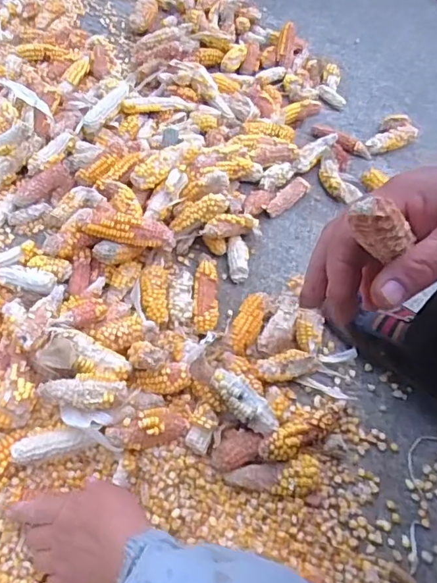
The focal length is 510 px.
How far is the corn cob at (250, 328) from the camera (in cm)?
64.8
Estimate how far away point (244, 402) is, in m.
0.537
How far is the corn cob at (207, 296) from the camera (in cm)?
66.7
